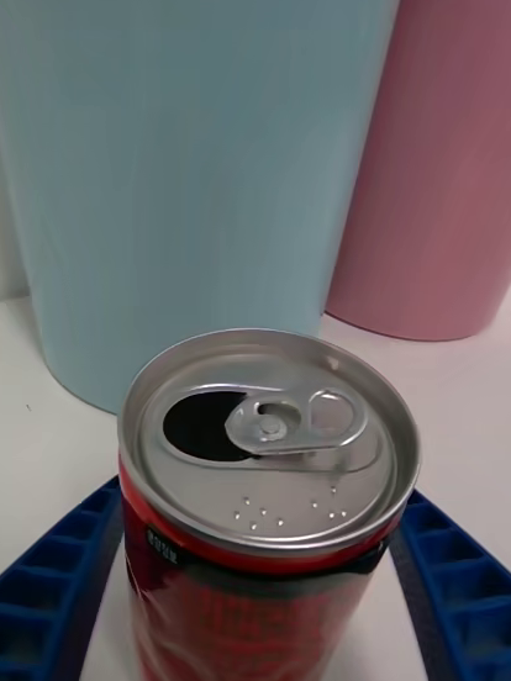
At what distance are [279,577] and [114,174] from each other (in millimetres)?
133

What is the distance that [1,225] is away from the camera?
26.9cm

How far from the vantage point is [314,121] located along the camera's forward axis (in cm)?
15.9

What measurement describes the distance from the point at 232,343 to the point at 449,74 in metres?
0.189

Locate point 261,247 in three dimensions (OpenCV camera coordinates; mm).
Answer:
(2, -34, 178)

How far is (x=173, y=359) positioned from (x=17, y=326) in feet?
0.689

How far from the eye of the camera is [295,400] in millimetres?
95

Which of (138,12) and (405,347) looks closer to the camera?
(138,12)

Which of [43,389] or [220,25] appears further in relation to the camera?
[43,389]

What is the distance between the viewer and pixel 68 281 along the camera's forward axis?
19.0cm

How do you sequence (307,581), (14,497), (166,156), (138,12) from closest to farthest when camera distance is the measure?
1. (307,581)
2. (138,12)
3. (166,156)
4. (14,497)

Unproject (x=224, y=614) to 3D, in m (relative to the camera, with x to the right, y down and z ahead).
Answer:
(-0.005, 0.047, 0.081)

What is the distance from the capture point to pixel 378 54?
169mm

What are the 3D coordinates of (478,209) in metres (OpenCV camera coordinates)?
(0.116, -0.068, 0.251)

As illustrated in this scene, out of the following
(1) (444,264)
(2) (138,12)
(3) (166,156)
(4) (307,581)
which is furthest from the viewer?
(1) (444,264)

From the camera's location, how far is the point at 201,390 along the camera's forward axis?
0.319 feet

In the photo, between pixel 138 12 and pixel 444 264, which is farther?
pixel 444 264

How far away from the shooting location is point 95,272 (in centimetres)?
18.2

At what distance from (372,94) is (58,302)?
14.7 cm

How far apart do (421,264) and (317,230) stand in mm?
107

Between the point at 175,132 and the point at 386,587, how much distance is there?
0.544 ft

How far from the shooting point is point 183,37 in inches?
5.28

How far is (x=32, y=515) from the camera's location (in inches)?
7.03
